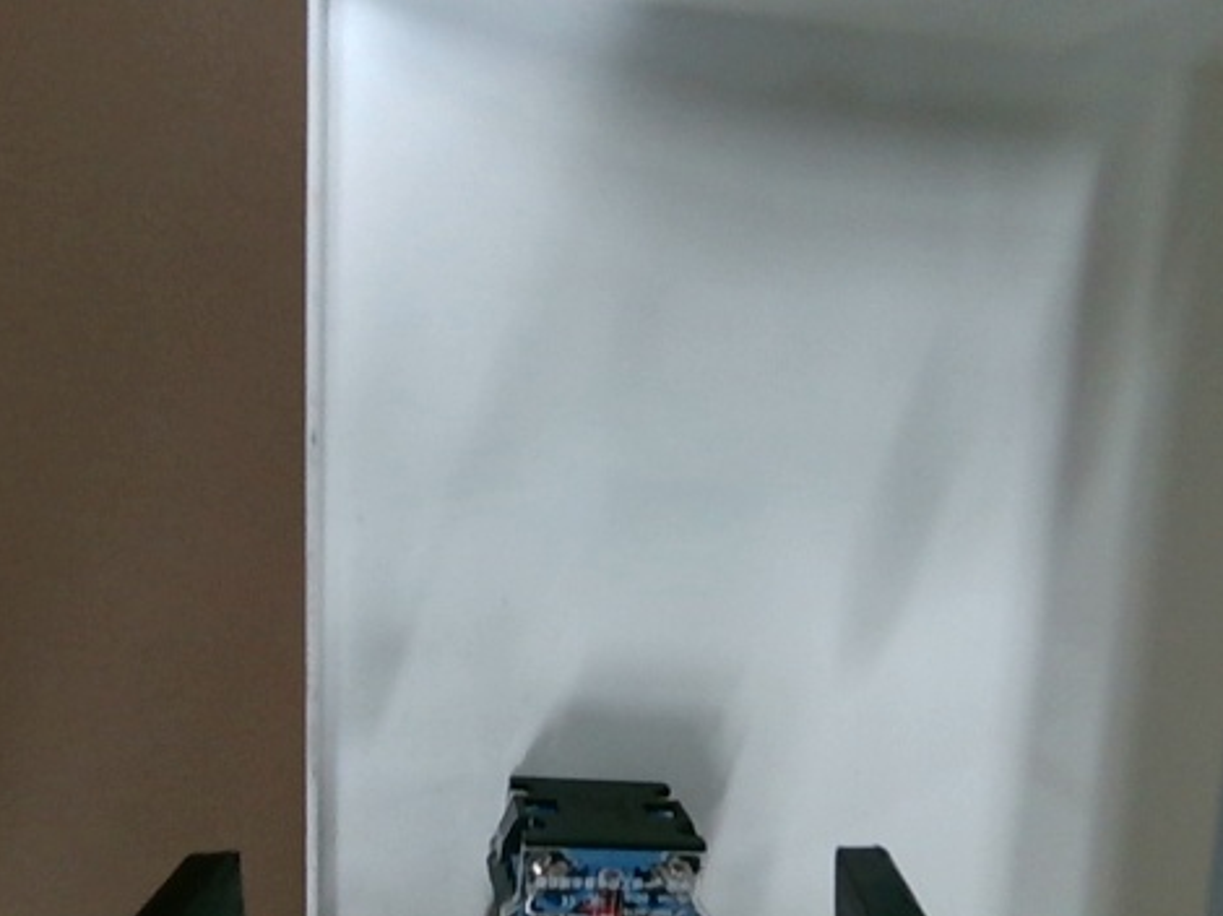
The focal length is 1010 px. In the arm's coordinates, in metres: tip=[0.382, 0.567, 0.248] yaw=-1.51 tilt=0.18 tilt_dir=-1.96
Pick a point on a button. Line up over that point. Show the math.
Button: at (591, 912)
Spot straight below the gripper: (535, 850)
Offset right in the picture ~ 0.009 m
Offset up in the picture ~ -0.010 m
Picture right, in the arm's axes = (cos(yaw), sin(yaw)) = (cos(-1.51), sin(-1.51)) = (0.061, -0.998)
Picture up, in the arm's axes = (-sin(yaw), cos(yaw)) = (0.998, 0.061)
Move = offset right * picture right + offset up * picture up = 0.009 * (0.061, -0.998) + (-0.010) * (0.998, 0.061) = (-0.009, -0.010) m
Target = tip + move = (0.382, 0.567) + (-0.009, -0.010) = (0.373, 0.557) m
Length of the move = sqrt((-0.009)**2 + (-0.010)**2) = 0.013 m
Lined up before moving (within 0.02 m)? 0.013 < 0.02, so yes
